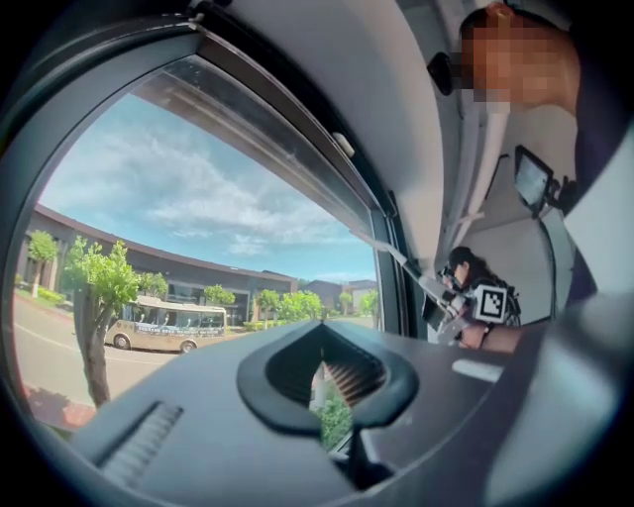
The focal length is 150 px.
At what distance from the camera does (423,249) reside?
1.36m

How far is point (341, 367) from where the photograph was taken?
0.08m

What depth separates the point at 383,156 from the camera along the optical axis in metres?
0.47

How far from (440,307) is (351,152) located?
0.40 metres

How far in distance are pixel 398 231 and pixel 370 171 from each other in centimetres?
29.1

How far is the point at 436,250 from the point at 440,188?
111.4 cm

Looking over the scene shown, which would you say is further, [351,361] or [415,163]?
[415,163]

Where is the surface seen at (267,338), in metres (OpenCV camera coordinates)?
(-0.028, 0.049, 0.075)

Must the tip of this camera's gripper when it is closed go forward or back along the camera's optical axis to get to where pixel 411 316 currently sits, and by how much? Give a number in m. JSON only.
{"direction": "forward", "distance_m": 0.352}

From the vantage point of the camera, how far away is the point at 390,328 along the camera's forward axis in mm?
465

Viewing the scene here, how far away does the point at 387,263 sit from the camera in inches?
21.05

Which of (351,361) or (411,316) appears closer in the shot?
(351,361)

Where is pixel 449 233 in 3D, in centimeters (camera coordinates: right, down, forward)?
(151.7, -19.9, 141.0)

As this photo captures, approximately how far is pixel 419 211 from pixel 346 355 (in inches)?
37.52

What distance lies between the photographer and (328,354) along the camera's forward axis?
0.307 ft

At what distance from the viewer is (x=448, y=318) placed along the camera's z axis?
23.1cm

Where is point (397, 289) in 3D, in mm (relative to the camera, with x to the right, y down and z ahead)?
(286, 141, 494)

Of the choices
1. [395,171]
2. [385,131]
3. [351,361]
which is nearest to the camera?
[351,361]

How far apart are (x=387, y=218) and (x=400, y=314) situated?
37.8 centimetres

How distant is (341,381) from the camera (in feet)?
0.27

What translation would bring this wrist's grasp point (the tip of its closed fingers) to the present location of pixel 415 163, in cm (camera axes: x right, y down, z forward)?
(37.1, -39.0, 36.7)

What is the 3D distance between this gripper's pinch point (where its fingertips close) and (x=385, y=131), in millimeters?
541

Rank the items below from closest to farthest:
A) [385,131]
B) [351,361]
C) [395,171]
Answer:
[351,361] → [385,131] → [395,171]

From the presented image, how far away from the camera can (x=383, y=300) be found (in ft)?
1.66

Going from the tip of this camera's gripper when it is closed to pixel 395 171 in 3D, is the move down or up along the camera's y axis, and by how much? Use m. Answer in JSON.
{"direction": "up", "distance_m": 0.371}

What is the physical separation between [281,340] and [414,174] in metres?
0.72
